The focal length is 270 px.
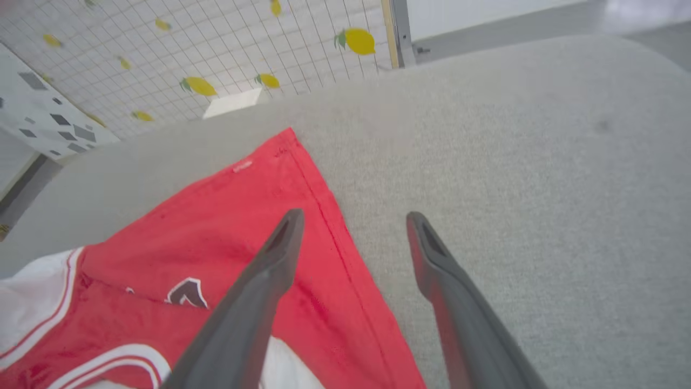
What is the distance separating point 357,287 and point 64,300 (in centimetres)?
34.5

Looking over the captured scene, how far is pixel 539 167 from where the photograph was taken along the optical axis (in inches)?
9.01

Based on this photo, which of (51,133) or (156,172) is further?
(51,133)

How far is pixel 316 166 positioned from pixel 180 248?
166mm

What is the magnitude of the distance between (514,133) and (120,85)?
1288 mm

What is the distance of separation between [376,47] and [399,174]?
0.72 metres

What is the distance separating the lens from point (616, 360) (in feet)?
0.49

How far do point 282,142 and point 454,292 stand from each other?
0.29 m

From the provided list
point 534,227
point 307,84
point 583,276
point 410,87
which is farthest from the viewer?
point 307,84

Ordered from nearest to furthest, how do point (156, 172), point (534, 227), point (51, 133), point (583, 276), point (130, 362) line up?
point (583, 276) → point (534, 227) → point (130, 362) → point (156, 172) → point (51, 133)

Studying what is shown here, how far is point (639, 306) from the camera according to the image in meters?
0.16

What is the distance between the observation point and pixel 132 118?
1106 millimetres

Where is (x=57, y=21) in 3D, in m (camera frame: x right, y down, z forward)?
(-0.918, -0.544, 0.778)

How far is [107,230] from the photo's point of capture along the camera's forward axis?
0.35m

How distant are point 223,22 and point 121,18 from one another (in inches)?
12.60

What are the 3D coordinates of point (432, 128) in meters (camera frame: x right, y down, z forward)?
(0.094, -0.069, 0.289)

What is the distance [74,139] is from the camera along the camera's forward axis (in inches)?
48.29

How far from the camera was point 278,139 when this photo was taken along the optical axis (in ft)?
1.10

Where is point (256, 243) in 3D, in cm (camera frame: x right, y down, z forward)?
(-8.5, 4.9, 25.1)

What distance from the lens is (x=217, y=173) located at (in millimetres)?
340

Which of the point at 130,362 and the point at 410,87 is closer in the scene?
the point at 130,362

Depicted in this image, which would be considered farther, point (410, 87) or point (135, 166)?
point (135, 166)

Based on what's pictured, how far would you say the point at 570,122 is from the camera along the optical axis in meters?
0.25
